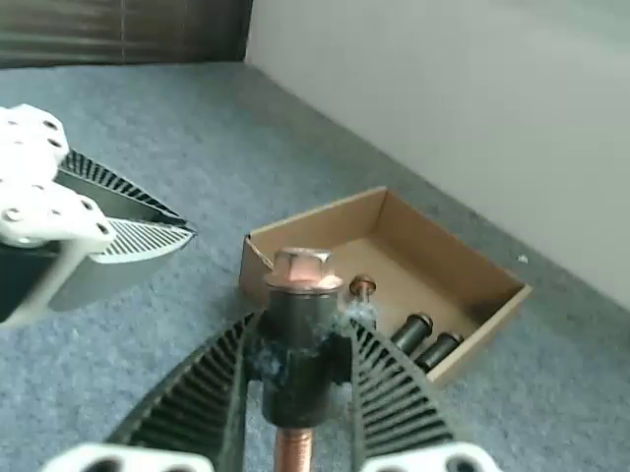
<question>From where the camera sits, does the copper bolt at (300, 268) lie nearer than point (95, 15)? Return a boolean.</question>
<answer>True</answer>
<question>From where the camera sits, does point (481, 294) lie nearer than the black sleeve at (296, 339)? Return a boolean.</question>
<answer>False</answer>
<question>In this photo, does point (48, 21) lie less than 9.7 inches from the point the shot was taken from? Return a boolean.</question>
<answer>False</answer>
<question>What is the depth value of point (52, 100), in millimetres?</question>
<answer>Roughly 499 millimetres.</answer>
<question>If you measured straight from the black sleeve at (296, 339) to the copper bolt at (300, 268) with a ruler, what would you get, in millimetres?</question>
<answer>Roughly 19 millimetres.</answer>
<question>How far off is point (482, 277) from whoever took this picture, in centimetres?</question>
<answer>Roughly 35.2 centimetres.</answer>
